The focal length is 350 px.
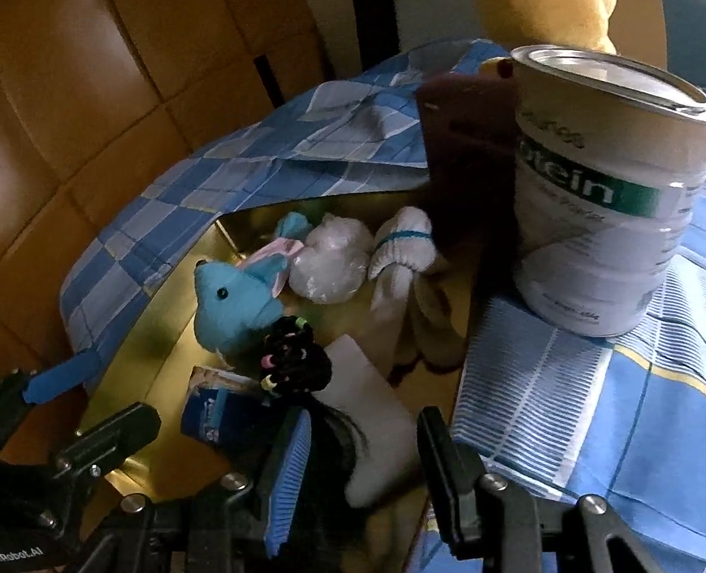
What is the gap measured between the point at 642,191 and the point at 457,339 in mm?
141

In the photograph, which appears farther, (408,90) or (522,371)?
(408,90)

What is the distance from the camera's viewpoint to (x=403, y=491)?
0.515ft

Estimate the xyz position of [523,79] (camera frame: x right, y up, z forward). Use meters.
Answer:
(0.084, 0.109, 0.139)

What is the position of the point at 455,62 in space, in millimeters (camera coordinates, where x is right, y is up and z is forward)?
(196, 452, 566)

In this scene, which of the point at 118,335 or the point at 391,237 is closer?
the point at 391,237

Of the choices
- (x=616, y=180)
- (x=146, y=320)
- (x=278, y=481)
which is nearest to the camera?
(x=278, y=481)

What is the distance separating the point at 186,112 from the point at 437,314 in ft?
3.525

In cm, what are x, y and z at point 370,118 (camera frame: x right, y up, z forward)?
(2.7, 28.3, 53.3)

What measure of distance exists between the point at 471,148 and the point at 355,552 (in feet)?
0.962

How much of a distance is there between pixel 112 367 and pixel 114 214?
80.0cm

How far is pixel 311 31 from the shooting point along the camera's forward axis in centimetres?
116.5

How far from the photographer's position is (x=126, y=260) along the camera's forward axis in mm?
514

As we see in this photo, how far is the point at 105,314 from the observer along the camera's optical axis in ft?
1.355

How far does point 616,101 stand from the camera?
97 mm

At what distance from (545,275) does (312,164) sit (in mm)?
372

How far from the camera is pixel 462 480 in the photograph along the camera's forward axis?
0.074 m

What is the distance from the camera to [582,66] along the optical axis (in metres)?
0.132

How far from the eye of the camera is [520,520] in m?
0.056

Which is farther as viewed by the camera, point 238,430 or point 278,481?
point 238,430

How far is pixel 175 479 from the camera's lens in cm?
20.8

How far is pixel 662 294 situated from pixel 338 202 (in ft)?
0.948

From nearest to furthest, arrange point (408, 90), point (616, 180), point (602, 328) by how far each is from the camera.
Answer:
1. point (616, 180)
2. point (602, 328)
3. point (408, 90)
